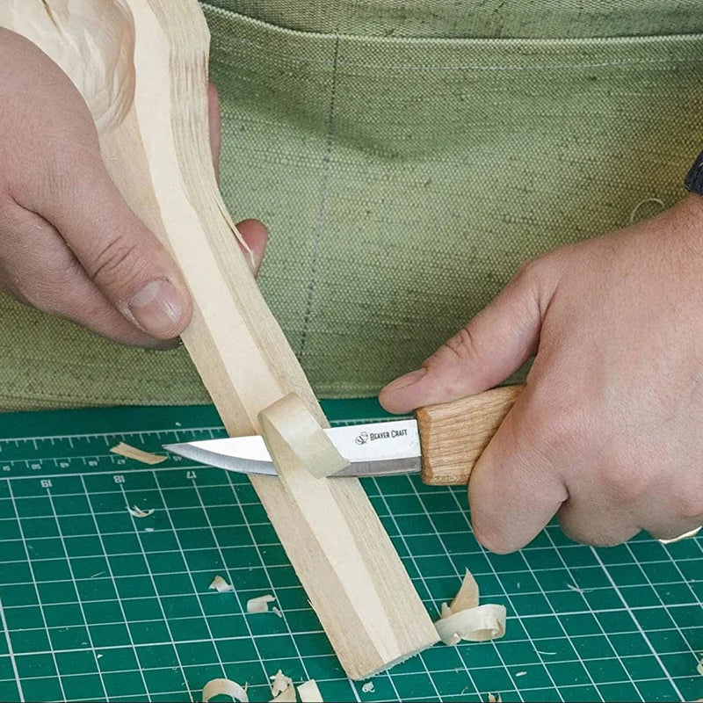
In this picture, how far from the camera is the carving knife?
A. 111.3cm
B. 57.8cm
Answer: B. 57.8cm
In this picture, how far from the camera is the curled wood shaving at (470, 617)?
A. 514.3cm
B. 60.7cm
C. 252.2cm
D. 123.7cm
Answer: B. 60.7cm
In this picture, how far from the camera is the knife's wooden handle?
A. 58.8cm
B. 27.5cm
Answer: A. 58.8cm
